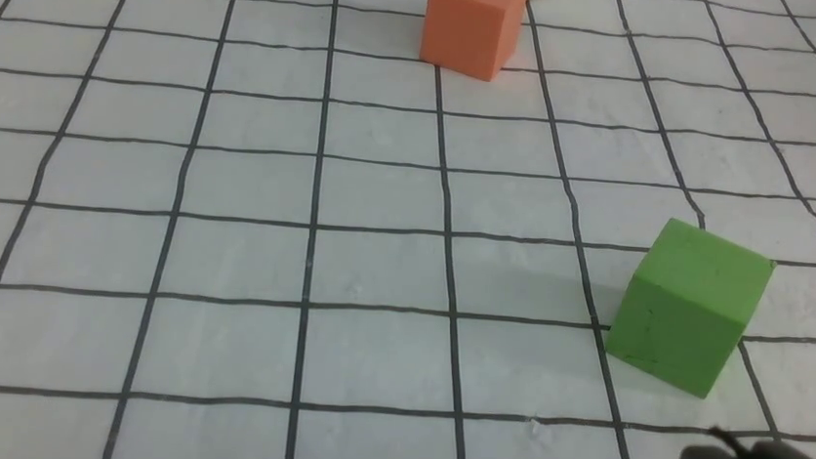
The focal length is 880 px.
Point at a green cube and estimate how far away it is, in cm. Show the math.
Position in the image: (689, 308)
Opposite edges: (653, 375), (720, 237)
Span in pixels = √((720 - 653)² + (375 - 237)²) = 153 px
True span ≈ 4.8 cm
Distance from the camera = focal length · true span / span in pixels = 880 · 4.8 / 153 = 27.6 cm
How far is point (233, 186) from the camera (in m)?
0.33
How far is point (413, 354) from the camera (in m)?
0.28
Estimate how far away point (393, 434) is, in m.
0.26
